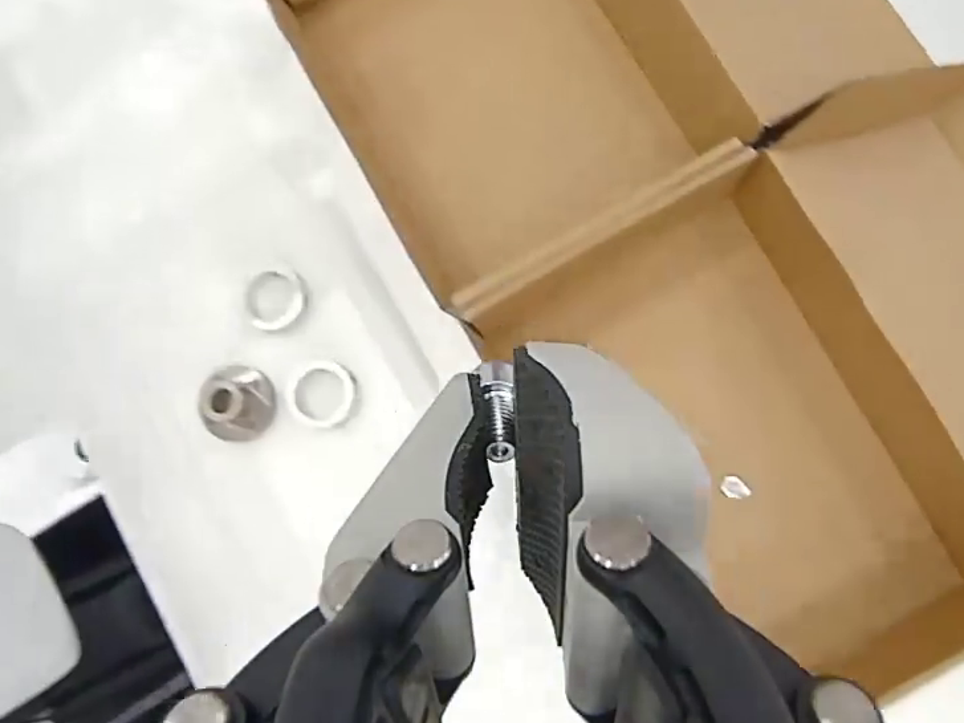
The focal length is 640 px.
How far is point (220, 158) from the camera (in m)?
0.487
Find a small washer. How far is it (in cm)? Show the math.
Pixel: (325, 370)
Endpoints: (287, 394), (356, 394)
Size in the image = 356 - 287 = 69 px
Real size ≈ 5.1 cm
Distance from the camera = focal length × real size / size in the image = 640 × 5.1 / 69 = 47.3 cm
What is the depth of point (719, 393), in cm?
43.9
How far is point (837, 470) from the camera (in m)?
0.425
